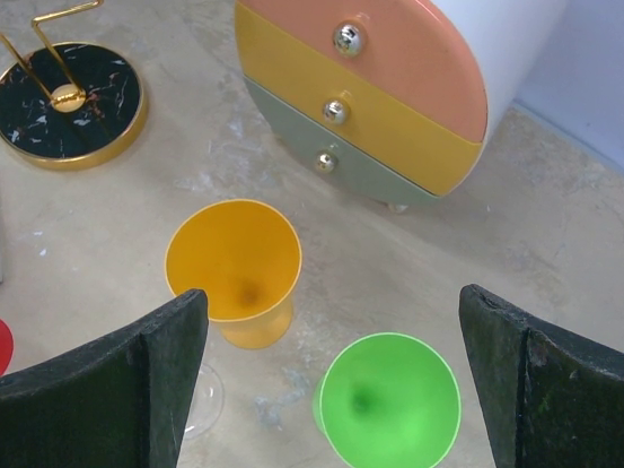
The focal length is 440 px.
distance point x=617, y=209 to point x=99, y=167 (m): 0.587
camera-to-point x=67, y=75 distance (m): 0.493
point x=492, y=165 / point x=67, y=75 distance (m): 0.486
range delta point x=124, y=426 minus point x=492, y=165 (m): -0.419
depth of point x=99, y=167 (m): 0.483
